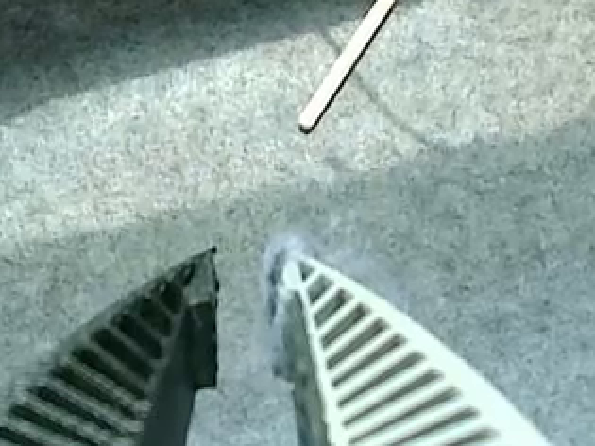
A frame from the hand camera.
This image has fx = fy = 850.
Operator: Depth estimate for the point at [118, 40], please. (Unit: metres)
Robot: Close to 0.301 m.
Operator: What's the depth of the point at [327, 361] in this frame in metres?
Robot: About 0.107 m.
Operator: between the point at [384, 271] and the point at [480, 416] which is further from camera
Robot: It's the point at [384, 271].
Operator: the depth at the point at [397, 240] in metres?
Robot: That's 0.282 m.
